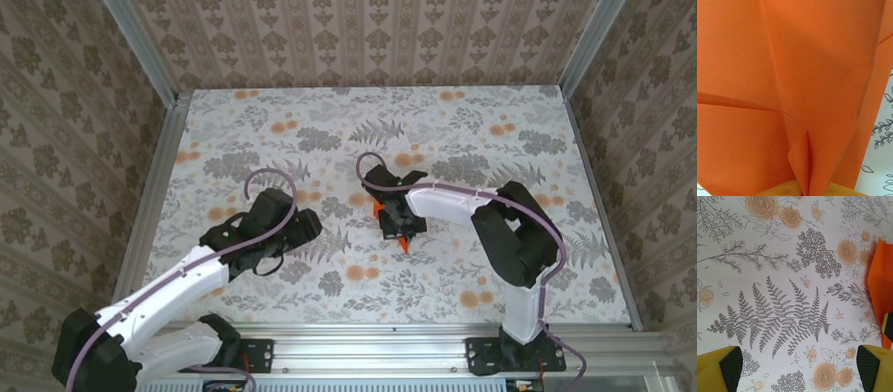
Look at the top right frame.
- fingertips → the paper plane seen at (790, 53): 5.6 centimetres
